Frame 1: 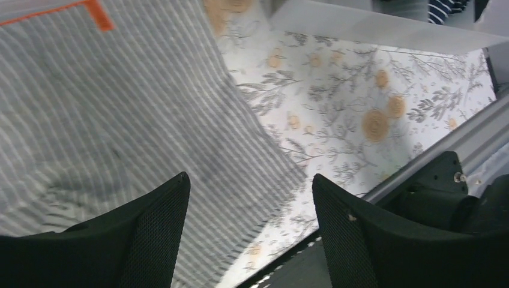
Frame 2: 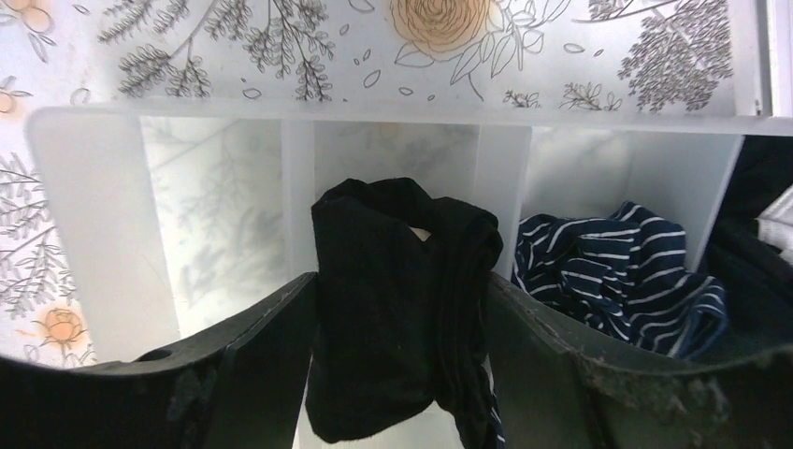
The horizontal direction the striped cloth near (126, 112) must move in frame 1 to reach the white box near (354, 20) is right.
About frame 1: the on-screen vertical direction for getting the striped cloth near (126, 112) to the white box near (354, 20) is up
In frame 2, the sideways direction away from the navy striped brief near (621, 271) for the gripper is left.
